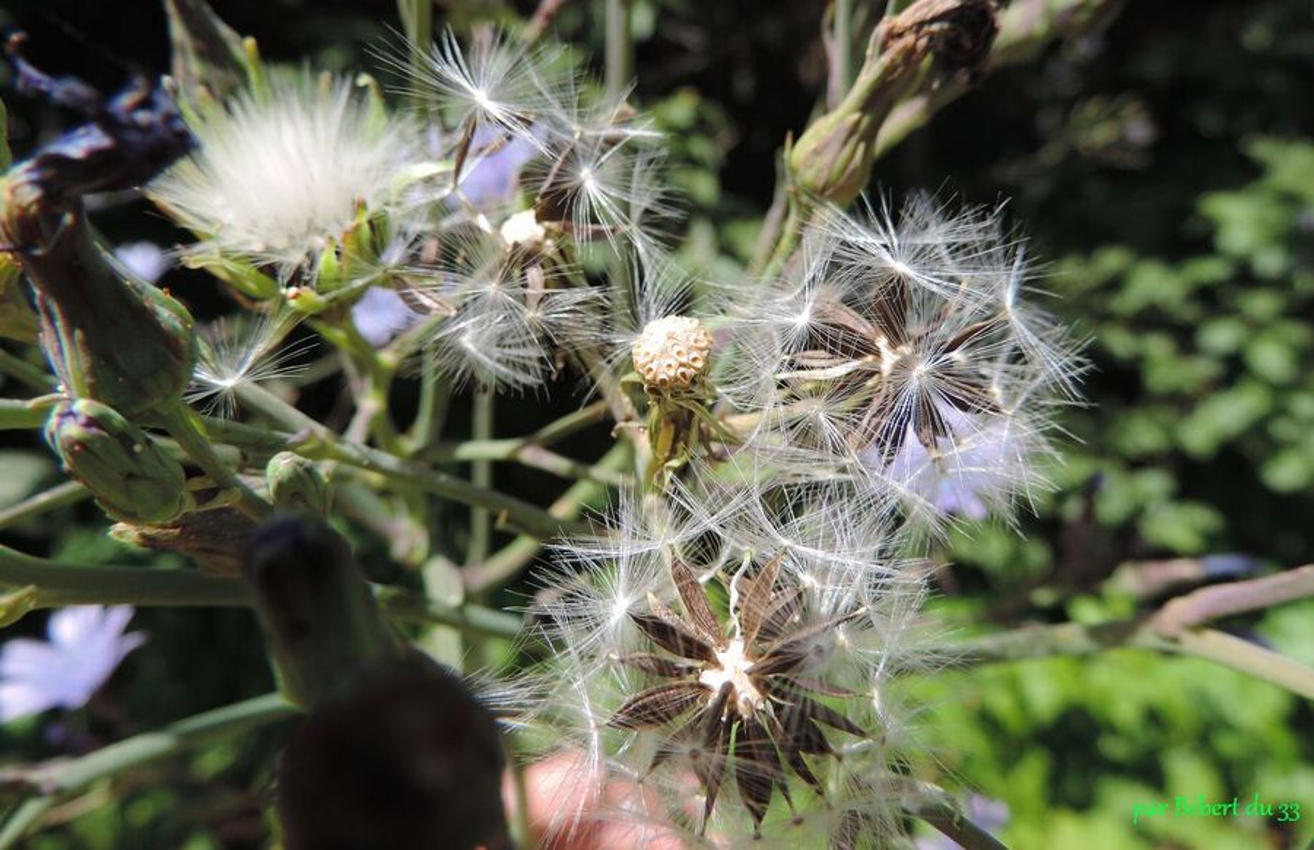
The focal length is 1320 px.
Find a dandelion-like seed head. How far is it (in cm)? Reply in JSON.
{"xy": [286, 168], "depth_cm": 11.2}
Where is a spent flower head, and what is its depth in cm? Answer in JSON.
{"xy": [913, 360], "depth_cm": 10.4}
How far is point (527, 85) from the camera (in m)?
0.117
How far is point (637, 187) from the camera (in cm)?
11.6
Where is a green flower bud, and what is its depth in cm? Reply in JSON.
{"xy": [314, 608], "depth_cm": 6.8}
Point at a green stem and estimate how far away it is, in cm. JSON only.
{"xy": [399, 466], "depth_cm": 10.4}
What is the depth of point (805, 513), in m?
0.104
